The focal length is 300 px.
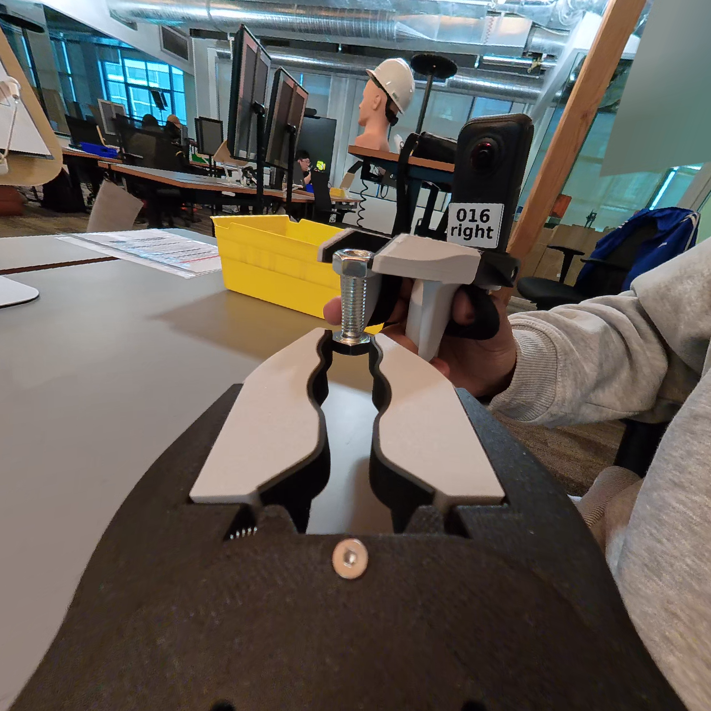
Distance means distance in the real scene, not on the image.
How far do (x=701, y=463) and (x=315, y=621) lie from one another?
0.792ft

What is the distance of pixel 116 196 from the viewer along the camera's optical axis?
2.142m

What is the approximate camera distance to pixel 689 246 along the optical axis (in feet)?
5.029

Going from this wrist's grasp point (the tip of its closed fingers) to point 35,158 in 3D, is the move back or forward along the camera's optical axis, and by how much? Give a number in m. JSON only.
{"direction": "forward", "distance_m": 0.163}

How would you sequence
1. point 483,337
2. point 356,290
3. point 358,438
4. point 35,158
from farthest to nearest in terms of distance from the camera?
point 35,158 > point 358,438 > point 483,337 > point 356,290

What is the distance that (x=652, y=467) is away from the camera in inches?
7.87

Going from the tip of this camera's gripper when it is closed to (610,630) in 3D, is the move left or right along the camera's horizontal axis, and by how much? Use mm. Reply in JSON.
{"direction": "right", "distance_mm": 40}

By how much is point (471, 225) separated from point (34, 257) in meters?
0.612

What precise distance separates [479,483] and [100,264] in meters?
0.611

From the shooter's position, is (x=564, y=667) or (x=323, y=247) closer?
(x=564, y=667)

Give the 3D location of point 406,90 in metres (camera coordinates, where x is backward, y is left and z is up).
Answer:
(-1.438, -0.245, 1.279)

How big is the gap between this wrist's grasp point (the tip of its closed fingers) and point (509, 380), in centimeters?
17.4

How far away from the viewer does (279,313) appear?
43.3 cm

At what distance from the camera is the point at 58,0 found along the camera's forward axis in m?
4.372

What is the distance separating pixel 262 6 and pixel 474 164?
6.534 metres

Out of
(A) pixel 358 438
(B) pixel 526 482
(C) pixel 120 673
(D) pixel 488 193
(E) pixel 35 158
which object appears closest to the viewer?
(C) pixel 120 673

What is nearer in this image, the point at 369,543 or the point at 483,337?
the point at 369,543

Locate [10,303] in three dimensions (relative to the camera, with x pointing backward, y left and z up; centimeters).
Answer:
(-31.9, 36.9, 5.6)

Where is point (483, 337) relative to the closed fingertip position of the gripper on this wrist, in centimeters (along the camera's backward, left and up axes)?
(-2.7, -7.5, 0.1)

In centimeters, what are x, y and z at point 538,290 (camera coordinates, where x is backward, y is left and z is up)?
(-196.5, -120.4, 43.0)

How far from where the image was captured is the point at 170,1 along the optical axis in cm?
467.3

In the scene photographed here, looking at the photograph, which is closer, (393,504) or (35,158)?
(393,504)

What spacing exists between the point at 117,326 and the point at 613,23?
314.4 cm

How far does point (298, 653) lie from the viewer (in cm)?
4.1

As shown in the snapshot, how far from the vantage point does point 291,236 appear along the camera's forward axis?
59.1cm

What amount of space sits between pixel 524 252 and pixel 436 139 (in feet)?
4.821

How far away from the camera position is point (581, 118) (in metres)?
2.060
